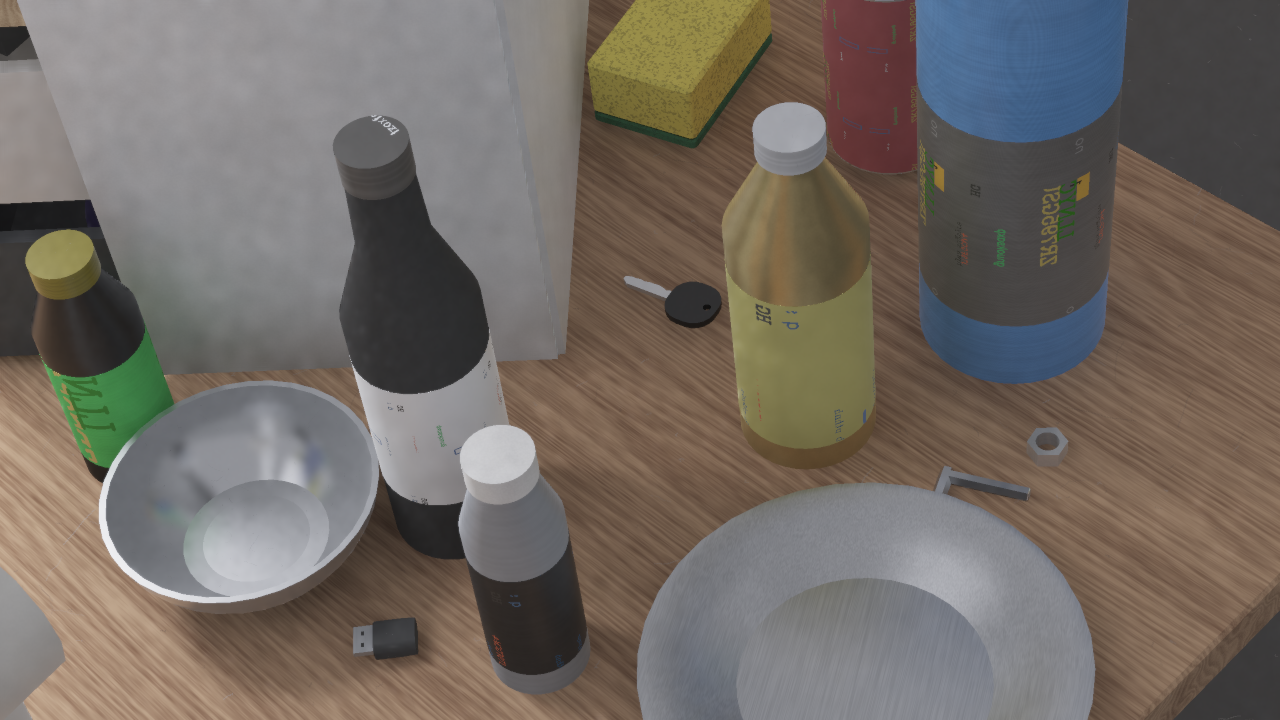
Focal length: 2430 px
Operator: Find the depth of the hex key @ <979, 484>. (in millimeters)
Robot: 1090
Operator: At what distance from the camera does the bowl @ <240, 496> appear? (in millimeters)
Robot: 1127
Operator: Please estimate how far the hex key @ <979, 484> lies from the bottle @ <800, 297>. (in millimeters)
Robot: 135
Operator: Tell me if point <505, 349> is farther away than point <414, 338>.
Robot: Yes.
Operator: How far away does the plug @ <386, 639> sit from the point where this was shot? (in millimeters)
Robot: 1058
